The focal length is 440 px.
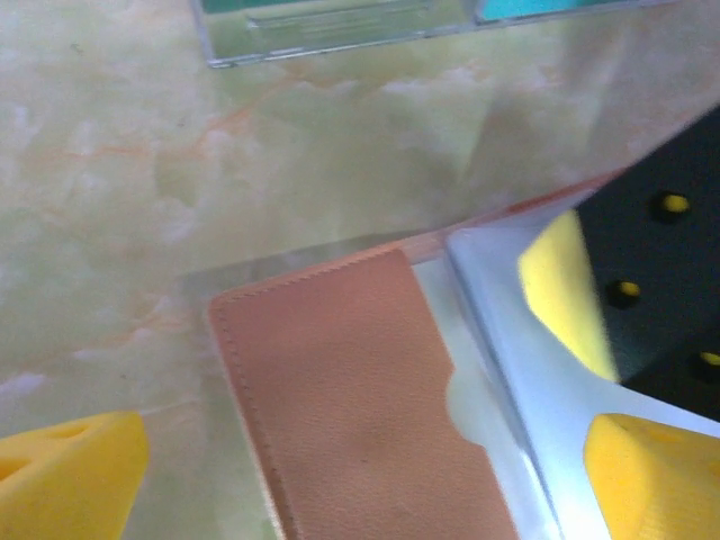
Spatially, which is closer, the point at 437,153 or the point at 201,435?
the point at 201,435

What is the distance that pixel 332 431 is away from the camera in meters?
0.123

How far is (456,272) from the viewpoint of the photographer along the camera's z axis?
0.144 meters

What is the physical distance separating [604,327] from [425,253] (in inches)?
2.68

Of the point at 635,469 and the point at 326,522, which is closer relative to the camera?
the point at 635,469

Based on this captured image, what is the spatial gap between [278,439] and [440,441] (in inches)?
1.83

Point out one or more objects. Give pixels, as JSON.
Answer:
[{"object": "clear plastic tray", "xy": [326, 34]}]

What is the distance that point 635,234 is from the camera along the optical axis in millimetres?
77

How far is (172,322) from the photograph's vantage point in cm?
13.0

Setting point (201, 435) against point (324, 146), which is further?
point (324, 146)

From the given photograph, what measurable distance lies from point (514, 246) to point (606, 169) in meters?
0.053

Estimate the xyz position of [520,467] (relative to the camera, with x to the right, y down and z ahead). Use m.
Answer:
(0.047, 0.058, 0.130)

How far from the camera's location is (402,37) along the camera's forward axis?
16.3 cm

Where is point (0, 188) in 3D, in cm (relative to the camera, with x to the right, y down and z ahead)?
(-10.8, -2.4, 13.1)

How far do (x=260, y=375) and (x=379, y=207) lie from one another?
0.065 m

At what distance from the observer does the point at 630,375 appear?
0.083 metres

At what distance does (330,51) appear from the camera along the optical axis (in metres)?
0.158

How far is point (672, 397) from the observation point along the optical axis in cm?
8.0
